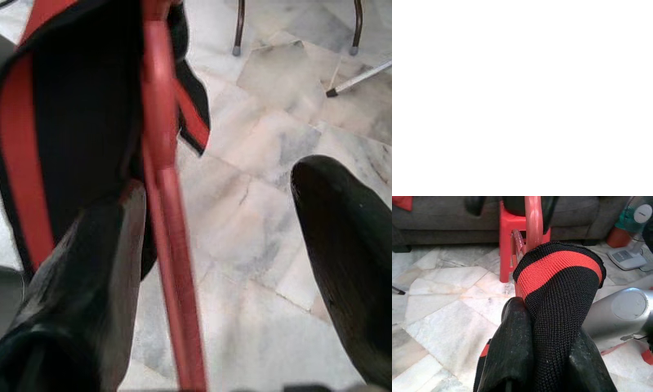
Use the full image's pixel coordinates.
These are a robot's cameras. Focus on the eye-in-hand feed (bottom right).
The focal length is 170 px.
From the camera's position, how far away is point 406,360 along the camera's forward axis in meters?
0.821

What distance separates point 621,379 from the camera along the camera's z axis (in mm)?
855

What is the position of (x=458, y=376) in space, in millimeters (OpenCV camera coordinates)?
(-311, 392, 782)

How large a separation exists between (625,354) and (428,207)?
1468mm

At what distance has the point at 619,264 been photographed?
1311 millimetres

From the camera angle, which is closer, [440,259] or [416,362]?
[416,362]

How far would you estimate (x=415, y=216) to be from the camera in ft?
3.428

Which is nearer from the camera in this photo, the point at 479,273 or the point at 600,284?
the point at 600,284

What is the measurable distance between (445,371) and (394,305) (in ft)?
1.838

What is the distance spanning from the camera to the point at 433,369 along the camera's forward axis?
79.9cm

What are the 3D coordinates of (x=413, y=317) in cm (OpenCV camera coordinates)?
(-65.0, 14.0, 96.0)

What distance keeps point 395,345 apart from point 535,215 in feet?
3.533

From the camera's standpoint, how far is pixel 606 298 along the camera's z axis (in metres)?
0.324

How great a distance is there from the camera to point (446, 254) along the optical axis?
4.292ft

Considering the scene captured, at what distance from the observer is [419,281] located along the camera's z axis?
44.18 inches

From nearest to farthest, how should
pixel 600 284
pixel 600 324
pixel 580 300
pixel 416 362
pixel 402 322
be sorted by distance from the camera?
pixel 580 300
pixel 600 284
pixel 600 324
pixel 416 362
pixel 402 322

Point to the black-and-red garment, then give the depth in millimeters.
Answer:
(559, 302), 65 millimeters

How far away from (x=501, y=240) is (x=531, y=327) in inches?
38.98
